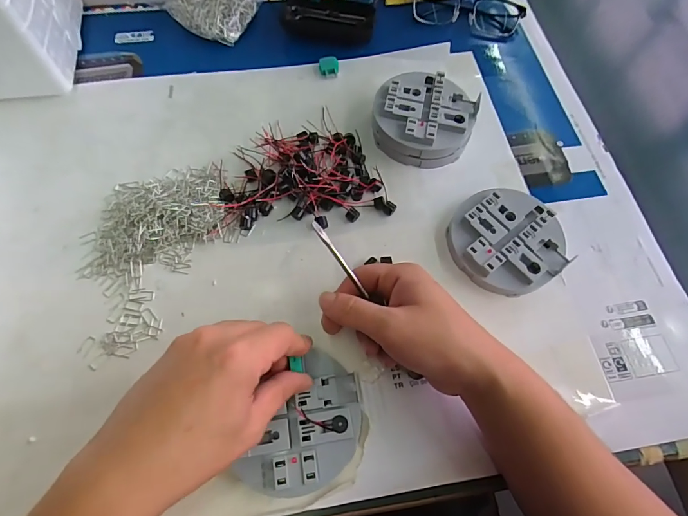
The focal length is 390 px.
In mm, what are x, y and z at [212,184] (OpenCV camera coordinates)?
(-130, -72, 389)

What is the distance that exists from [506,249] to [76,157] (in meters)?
0.428

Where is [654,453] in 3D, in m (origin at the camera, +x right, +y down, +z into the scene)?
(0.238, 0.149, 0.298)

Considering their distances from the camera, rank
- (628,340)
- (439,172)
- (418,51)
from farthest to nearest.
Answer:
(418,51)
(439,172)
(628,340)

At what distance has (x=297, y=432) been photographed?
284mm

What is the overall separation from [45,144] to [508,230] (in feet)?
1.545

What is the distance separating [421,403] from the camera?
12.30 inches

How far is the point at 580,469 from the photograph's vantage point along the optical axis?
238 mm

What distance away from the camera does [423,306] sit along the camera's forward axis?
0.261 metres

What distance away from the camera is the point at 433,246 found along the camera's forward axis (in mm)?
371

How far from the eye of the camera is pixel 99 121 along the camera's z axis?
0.423 metres

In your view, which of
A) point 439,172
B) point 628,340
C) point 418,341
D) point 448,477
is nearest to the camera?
point 418,341

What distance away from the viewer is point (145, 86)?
17.59 inches

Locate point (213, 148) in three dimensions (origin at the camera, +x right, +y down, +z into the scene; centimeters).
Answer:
(-13.6, -11.4, 41.2)

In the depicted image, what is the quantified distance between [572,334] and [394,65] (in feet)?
1.127

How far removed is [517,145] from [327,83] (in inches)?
8.73

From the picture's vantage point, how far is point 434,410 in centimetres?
30.9

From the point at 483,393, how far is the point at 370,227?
0.182 metres

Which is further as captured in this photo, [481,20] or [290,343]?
[481,20]

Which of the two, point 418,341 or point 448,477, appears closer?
point 418,341

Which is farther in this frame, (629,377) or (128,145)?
(128,145)

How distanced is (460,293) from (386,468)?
0.158m

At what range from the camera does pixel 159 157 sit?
15.91 inches
